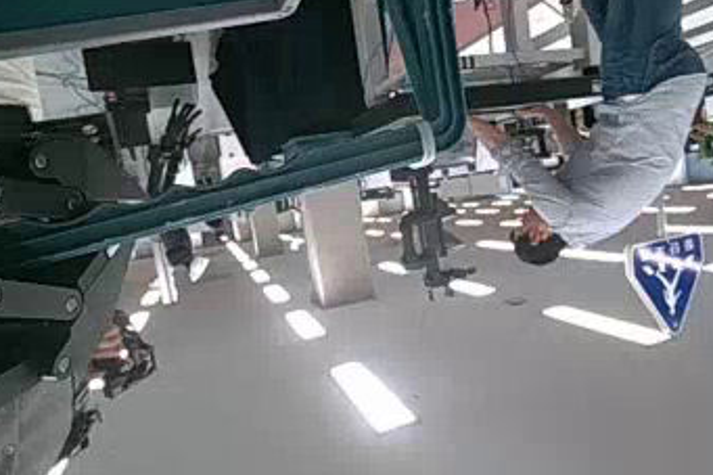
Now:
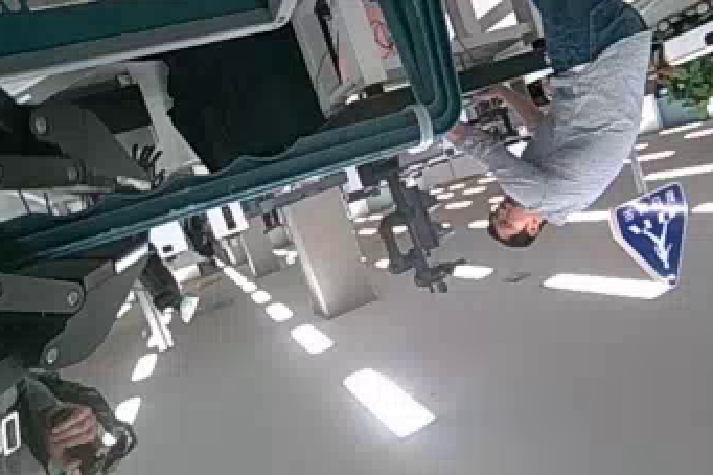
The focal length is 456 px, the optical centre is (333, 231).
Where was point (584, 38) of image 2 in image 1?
[641, 69]
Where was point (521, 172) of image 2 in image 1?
[551, 190]
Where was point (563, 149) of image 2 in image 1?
[597, 175]
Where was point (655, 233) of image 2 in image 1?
[667, 277]
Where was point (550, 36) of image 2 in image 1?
[608, 61]
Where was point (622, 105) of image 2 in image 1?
[665, 141]
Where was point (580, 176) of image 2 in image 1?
[609, 204]
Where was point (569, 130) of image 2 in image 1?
[607, 157]
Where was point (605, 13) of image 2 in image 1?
[667, 48]
